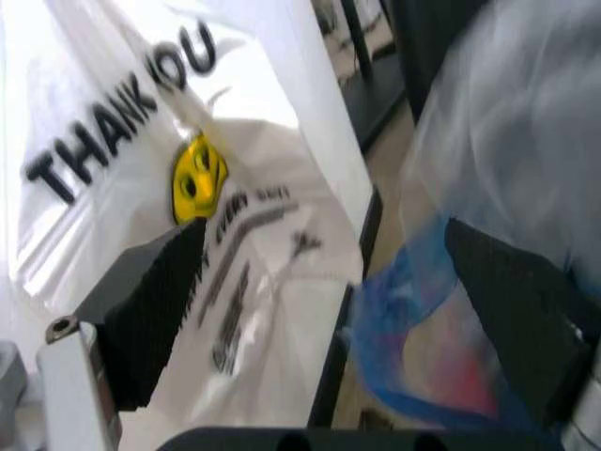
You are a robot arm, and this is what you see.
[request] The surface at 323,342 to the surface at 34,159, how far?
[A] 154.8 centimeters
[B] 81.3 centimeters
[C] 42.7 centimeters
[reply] C
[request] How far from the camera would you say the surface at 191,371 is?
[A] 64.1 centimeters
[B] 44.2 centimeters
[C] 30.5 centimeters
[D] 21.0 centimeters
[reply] C
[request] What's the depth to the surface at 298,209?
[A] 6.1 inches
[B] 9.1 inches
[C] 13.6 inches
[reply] C
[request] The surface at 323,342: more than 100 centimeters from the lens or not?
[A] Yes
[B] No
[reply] B
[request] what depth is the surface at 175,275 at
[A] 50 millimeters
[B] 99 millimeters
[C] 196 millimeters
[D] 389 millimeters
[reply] B
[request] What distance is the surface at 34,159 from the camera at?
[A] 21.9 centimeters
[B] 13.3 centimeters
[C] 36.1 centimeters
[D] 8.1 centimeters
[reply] A
